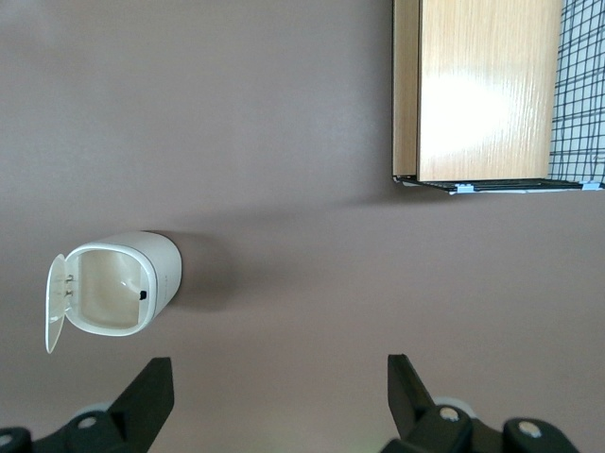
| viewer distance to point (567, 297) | 61.9cm |
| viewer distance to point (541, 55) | 41.1cm |
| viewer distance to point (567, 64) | 40.6cm |
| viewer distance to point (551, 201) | 59.3cm |
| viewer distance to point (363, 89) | 56.9cm |
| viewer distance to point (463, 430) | 8.8cm |
